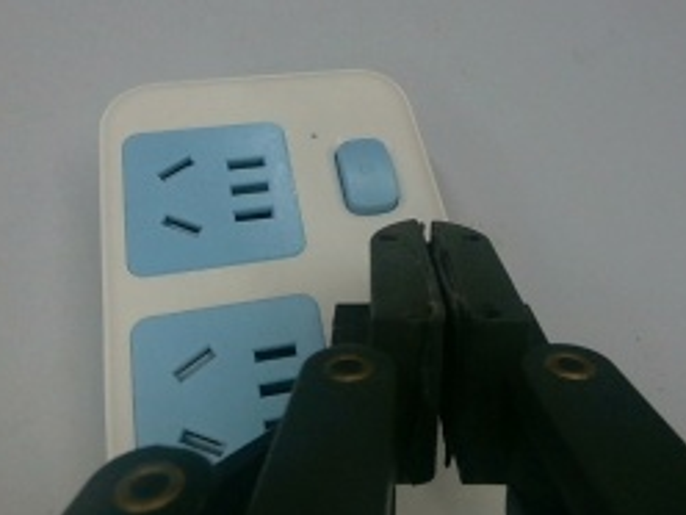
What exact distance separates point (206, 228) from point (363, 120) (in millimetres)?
44

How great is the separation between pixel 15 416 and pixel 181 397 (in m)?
0.048

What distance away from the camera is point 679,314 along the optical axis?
0.153m

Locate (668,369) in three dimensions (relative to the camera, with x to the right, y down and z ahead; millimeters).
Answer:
(81, 28, 146)

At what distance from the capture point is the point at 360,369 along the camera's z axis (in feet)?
0.234

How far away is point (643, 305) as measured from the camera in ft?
0.504

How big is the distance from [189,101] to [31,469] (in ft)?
0.270

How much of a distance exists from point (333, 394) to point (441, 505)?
38 mm

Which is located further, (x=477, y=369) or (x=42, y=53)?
(x=42, y=53)

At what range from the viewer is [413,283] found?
0.273ft

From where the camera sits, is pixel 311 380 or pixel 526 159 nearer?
pixel 311 380

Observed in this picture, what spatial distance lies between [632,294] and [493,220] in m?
0.041

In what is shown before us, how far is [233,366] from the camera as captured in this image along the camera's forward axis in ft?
0.354

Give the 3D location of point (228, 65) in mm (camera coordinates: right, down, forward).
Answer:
(-33, -57, 176)

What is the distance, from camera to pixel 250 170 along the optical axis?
12.6 centimetres

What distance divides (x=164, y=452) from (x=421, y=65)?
15.2cm

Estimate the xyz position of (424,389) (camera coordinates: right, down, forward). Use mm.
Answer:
(11, 17, 78)

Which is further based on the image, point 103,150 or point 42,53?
point 42,53

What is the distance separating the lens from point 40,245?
0.146m

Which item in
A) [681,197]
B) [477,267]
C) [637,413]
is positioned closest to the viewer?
[637,413]

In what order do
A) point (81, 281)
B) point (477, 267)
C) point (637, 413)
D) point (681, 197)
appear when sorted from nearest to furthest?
point (637, 413)
point (477, 267)
point (81, 281)
point (681, 197)

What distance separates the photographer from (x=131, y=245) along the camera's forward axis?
0.116m

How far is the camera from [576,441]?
0.190 feet
